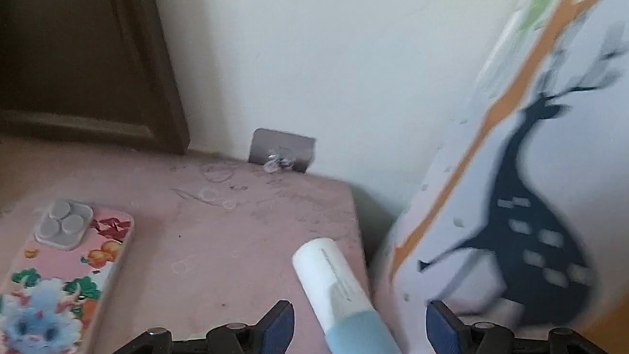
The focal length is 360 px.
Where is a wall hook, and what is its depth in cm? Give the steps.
Location: (283, 152)
Edges: (249, 147), (314, 158)
Size in pixels = sqrt((314 - 249)^2 + (158 - 147)^2) = 66 px
True size ≈ 5.9 cm
Distance = focal length * true size / size in pixels = 360 * 5.9 / 66 = 32.2 cm
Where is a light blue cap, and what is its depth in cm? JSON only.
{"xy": [364, 347], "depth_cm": 18.1}
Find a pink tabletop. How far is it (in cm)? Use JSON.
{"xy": [210, 238], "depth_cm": 23.1}
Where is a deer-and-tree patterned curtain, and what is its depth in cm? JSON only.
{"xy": [581, 190], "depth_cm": 9.8}
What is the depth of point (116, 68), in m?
0.20
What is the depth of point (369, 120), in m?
0.30
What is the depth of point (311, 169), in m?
0.33
